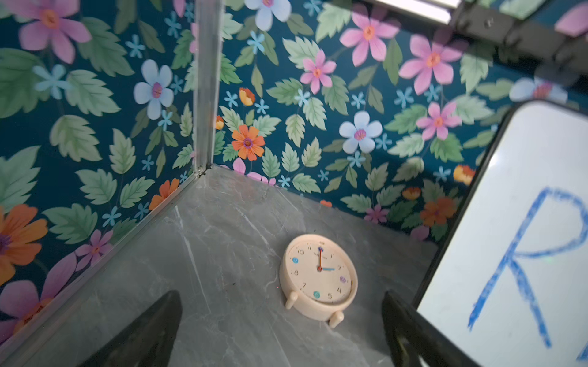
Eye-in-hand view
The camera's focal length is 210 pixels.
<question>Let's figure out how wide the small cream clock is. (Unit: cm)</question>
<answer>About 11.9 centimeters across.</answer>
